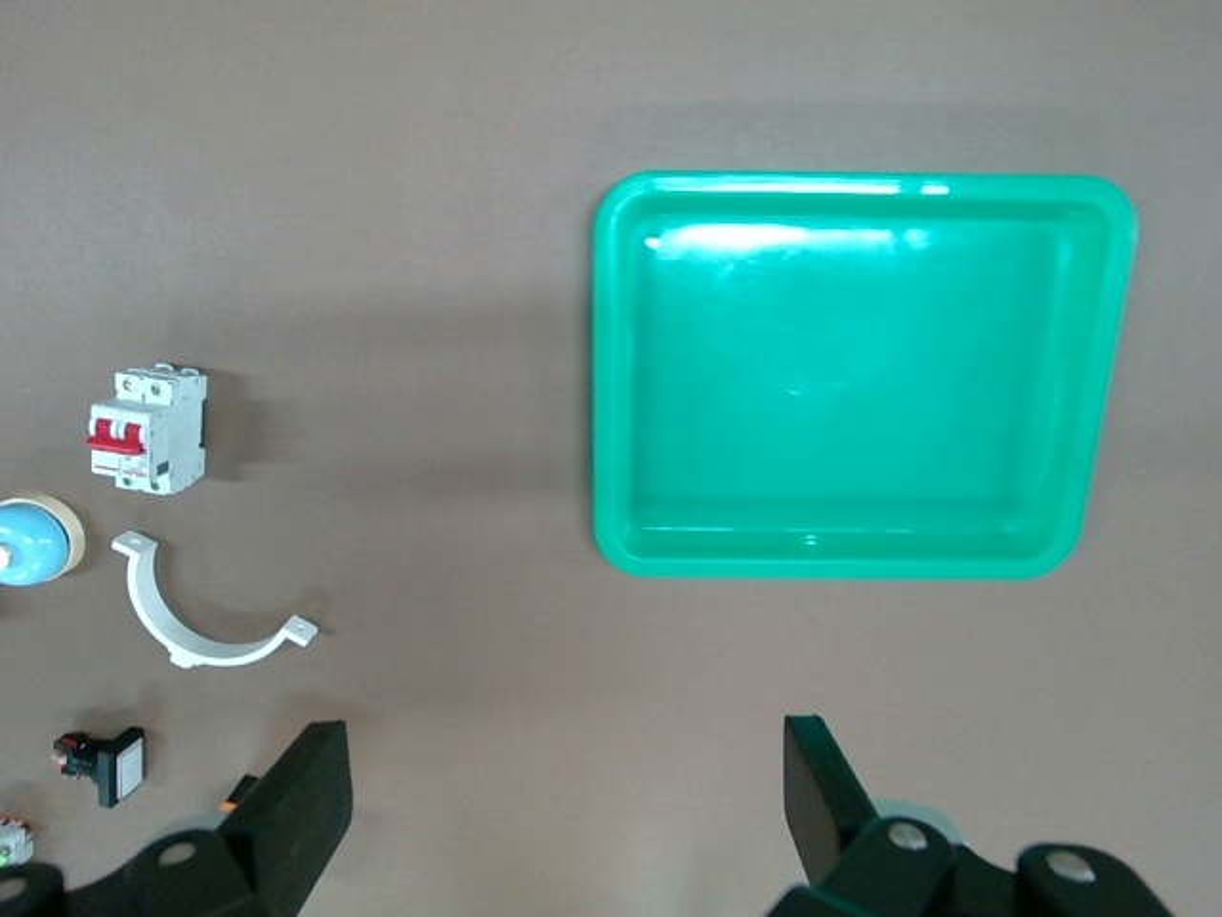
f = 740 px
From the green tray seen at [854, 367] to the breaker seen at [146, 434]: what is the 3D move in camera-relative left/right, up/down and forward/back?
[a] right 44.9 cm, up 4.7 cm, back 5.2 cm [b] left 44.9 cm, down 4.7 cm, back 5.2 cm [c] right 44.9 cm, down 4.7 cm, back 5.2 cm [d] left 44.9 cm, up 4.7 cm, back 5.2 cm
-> b
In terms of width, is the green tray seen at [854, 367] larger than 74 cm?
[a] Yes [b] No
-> b
